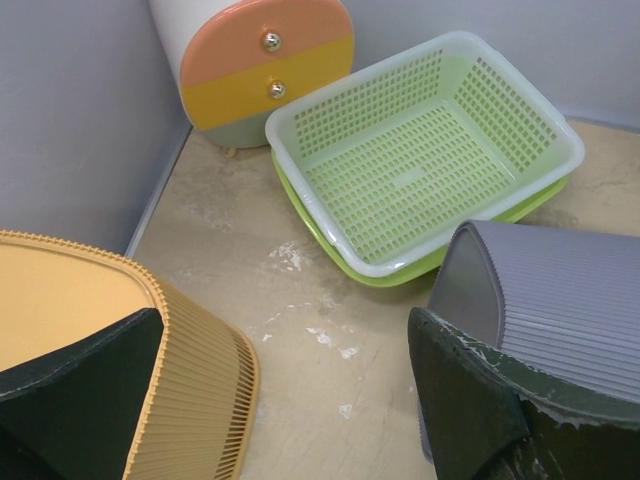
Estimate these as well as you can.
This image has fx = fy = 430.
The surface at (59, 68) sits 0.450 m from the camera.
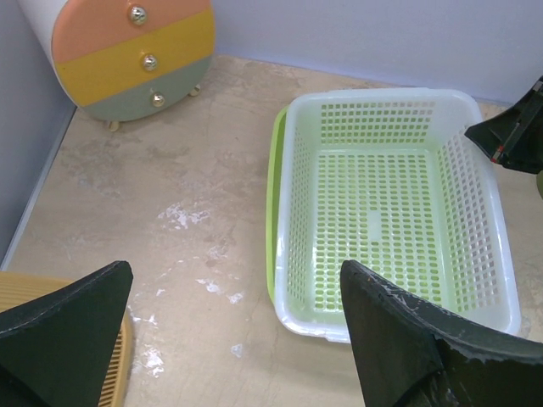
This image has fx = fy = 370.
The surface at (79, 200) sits 0.543 m from the camera.
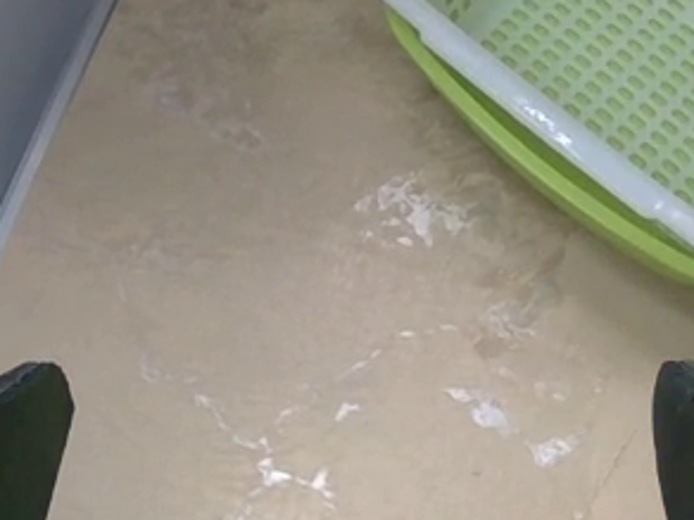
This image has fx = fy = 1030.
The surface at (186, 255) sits 0.578 m from the camera.
